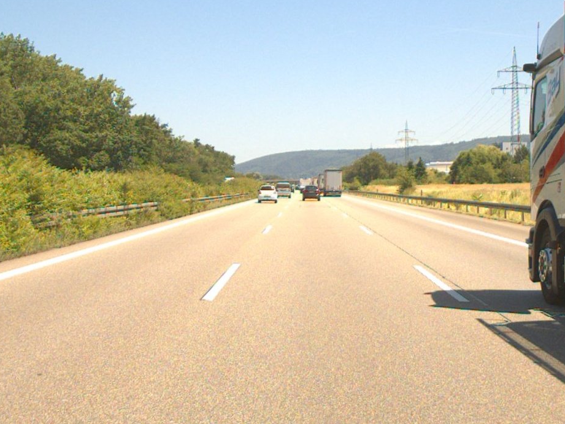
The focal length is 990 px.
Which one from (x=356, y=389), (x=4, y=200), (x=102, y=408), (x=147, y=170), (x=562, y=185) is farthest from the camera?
(x=147, y=170)

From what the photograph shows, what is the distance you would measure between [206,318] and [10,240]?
9.79 metres

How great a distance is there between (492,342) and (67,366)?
413 cm

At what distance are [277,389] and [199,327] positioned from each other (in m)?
3.33

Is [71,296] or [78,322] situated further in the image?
[71,296]

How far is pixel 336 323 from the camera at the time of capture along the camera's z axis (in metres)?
11.3

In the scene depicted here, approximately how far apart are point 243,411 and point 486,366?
2.66 metres

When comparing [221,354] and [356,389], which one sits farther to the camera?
[221,354]

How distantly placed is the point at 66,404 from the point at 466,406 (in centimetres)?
282

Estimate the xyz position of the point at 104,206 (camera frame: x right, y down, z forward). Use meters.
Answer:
(-5.58, -0.18, 31.43)

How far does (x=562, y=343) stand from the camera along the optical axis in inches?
387

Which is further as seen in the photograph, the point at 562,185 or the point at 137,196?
the point at 137,196

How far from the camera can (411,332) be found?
10525 millimetres

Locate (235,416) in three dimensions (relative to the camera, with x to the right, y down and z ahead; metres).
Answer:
(-0.32, 1.31, 6.72)

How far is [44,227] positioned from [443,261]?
9336 millimetres

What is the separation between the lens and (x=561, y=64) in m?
12.7

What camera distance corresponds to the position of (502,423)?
257 inches

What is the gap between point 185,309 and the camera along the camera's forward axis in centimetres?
1250

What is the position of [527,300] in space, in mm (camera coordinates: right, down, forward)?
(3369, 1161, 13511)

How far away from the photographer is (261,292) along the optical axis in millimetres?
14448

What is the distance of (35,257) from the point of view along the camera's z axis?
20826 millimetres

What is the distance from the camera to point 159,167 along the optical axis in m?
48.3

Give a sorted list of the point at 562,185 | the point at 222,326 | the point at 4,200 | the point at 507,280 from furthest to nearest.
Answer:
the point at 4,200 > the point at 507,280 > the point at 562,185 > the point at 222,326
